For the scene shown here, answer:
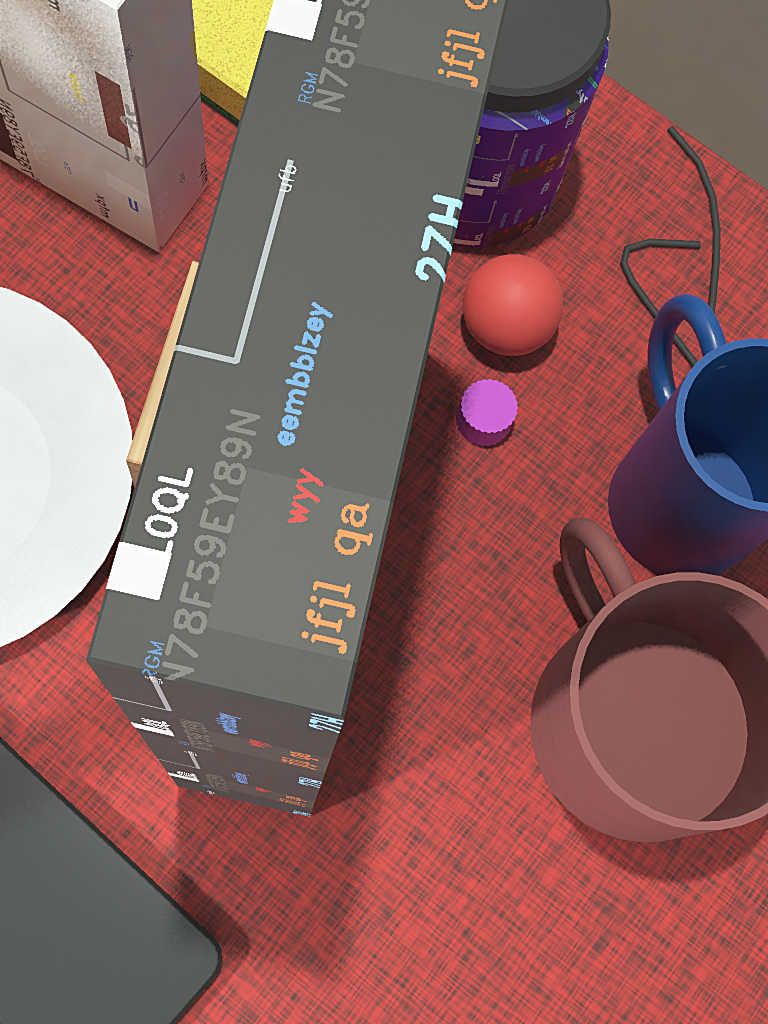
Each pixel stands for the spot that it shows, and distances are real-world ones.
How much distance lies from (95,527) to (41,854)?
12.9cm

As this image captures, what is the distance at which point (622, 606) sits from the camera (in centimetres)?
53.9

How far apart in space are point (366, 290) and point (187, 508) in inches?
2.47

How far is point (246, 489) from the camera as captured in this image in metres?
0.298

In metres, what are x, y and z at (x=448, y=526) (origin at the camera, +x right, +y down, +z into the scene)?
(0.027, 0.006, 0.601)

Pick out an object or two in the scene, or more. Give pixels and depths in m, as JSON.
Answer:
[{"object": "ball", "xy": [512, 305], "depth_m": 0.586}]

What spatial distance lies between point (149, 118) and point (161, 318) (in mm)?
106

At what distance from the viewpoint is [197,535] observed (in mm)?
295

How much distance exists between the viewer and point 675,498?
0.529m

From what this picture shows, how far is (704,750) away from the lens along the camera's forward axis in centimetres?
57.9

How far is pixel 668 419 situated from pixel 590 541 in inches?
2.12

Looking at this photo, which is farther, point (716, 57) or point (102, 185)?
point (716, 57)

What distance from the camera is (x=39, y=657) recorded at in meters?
0.573

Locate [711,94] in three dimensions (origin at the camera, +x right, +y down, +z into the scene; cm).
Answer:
(25.7, -32.8, 112.0)

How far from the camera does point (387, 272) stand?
0.314 meters

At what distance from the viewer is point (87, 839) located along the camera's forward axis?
0.547 meters

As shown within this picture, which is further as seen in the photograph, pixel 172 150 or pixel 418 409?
pixel 418 409

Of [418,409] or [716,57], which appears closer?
[418,409]
